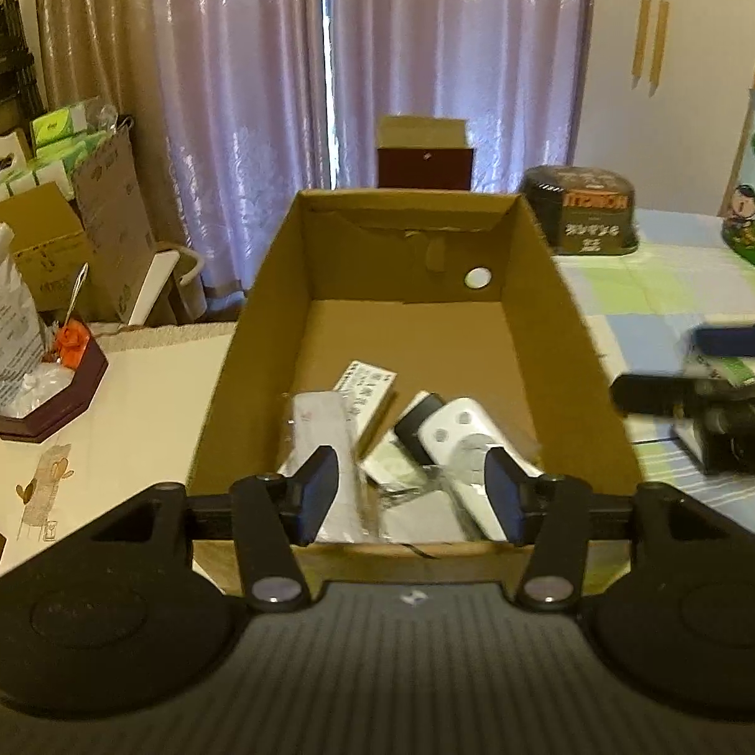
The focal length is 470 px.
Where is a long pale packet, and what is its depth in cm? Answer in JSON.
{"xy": [318, 425], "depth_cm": 32.2}
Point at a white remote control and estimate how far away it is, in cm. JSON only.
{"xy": [464, 438], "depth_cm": 27.3}
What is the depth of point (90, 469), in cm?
60.9
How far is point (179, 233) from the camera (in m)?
1.561
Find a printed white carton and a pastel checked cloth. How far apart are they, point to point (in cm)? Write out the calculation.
Printed white carton: pixel (364, 391), depth ≈ 36.3 cm
Pastel checked cloth: pixel (660, 282), depth ≈ 55.0 cm
Difference in the image plane ≈ 38.5 cm
Depth difference = 55.0 − 36.3 = 18.7 cm
Straight-line distance = √(difference in the image plane² + depth difference²) = √(38.5² + 18.7²) = 42.8 cm
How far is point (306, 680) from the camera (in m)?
0.043
